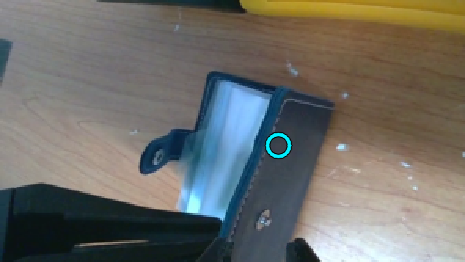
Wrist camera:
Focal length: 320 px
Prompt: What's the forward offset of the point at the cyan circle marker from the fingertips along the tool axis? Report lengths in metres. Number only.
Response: 0.044

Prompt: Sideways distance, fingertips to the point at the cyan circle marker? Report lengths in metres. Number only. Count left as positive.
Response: -0.006

